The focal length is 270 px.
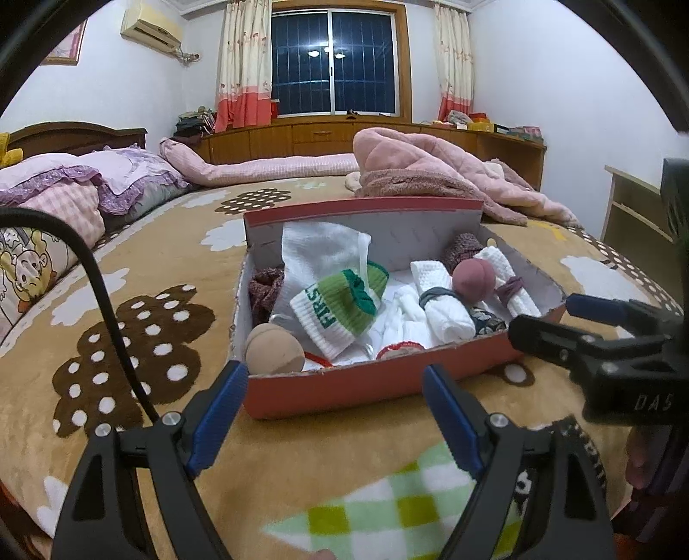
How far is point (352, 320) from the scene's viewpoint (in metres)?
0.196

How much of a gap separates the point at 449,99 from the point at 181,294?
2.926 metres

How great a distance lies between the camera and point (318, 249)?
0.243 m

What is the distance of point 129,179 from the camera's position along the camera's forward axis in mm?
631

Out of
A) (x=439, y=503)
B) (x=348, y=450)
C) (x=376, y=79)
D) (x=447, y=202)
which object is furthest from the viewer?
(x=376, y=79)

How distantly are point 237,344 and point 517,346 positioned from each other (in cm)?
16.3

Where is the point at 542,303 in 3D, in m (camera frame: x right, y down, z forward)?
(0.211, 0.008, 0.204)

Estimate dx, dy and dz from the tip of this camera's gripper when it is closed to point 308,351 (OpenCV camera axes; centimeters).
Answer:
(-1.9, 1.0, 7.4)

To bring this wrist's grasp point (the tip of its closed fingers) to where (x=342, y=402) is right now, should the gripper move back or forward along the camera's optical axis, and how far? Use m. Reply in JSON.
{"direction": "forward", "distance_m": 0.026}

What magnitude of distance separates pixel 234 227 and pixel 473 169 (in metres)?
0.585

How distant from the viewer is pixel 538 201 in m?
0.501

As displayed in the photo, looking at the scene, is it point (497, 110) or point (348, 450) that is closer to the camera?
point (348, 450)

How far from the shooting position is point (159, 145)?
912 mm

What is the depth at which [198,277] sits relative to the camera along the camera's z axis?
33.7cm

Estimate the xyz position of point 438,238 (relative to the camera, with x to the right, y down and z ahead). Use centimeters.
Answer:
(12.5, -6.6, 29.0)

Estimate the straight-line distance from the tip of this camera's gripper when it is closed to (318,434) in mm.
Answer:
55

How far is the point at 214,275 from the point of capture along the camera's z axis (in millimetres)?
336

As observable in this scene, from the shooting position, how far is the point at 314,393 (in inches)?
5.69

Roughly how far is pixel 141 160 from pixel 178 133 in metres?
1.616

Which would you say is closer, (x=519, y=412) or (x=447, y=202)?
(x=519, y=412)

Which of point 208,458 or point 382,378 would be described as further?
point 382,378

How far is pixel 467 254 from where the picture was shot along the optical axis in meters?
0.257

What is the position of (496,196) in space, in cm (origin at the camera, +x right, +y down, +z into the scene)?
(40.5, -24.4, 53.2)

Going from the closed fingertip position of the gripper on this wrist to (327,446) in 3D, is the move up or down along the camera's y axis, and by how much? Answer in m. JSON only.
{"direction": "down", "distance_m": 0.056}

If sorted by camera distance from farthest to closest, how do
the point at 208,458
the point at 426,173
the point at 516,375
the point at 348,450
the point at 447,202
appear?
the point at 426,173, the point at 447,202, the point at 516,375, the point at 348,450, the point at 208,458

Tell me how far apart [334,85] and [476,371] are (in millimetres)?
3018

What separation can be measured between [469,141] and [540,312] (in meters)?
2.330
